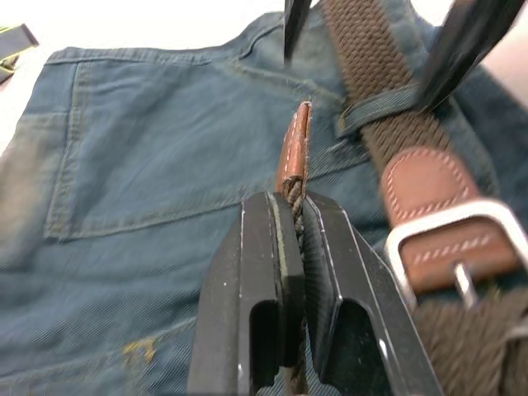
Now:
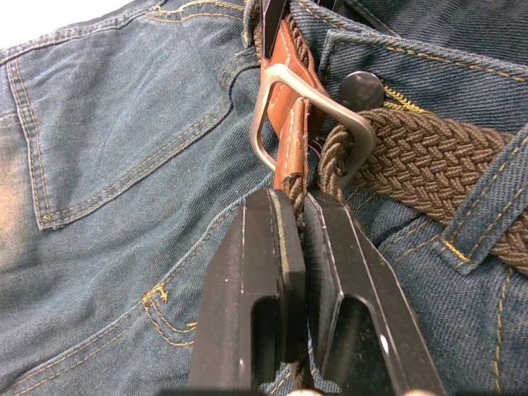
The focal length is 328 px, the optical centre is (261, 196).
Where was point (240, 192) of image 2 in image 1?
hidden
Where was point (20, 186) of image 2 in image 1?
[44, 186]
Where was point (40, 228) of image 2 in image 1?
[47, 234]
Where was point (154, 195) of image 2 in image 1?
[172, 243]
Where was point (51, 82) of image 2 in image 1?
[112, 95]
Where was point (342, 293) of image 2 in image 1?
on the gripper
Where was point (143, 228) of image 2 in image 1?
[150, 275]
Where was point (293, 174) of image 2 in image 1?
moved
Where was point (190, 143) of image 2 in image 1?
[226, 205]
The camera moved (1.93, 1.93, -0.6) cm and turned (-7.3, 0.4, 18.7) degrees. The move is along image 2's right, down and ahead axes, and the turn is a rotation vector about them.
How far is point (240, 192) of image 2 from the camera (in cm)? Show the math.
Same point in image 1: hidden, so can't triangulate
Estimated depth ≈ 15.8 cm
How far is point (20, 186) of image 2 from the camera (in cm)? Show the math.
Same point in image 1: (44, 186)
Lens distortion: small
With the camera's turn undone = (44, 186) rotated by (7.3, -0.4, -18.7) degrees = (43, 216)
Disparity in y = 216 − 186 = 30 px
Pixels from centre = 216 − 196 = 20 px
Depth = (focal length × move down − pixels from centre × move ahead) / disparity = (328 × 1.93 − 20 × (-0.6)) / 30 = (633.04 − (-12)) / 30 = 645.04 / 30 = 21.5 cm
